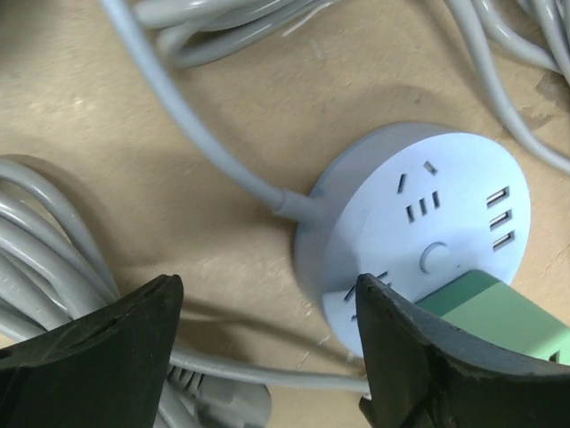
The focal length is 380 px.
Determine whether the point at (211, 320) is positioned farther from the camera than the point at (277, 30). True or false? True
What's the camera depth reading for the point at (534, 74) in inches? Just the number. 7.3
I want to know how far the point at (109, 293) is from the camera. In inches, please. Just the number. 5.8
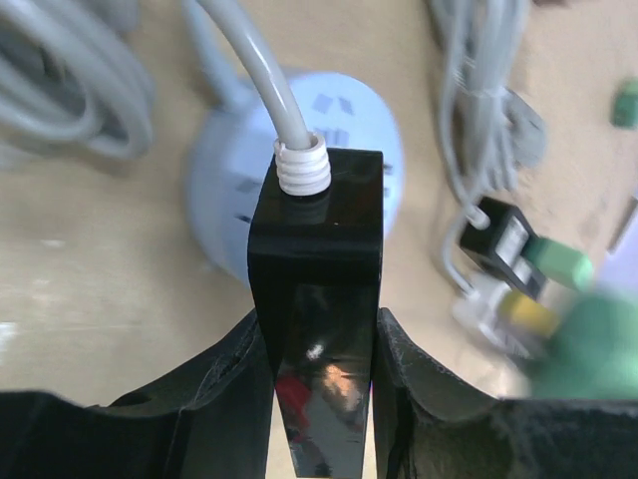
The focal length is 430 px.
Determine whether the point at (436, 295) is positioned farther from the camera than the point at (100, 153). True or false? True
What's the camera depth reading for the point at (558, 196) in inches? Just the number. 18.3
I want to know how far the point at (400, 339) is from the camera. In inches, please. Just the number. 4.2
